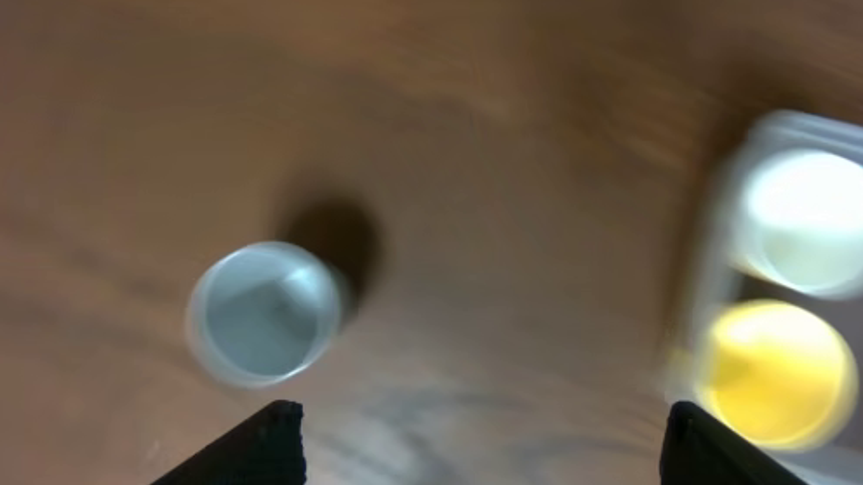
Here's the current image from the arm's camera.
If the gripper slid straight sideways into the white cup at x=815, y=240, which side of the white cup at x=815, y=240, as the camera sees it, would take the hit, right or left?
left
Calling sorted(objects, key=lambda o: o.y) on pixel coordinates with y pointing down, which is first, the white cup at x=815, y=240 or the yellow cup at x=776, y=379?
the white cup
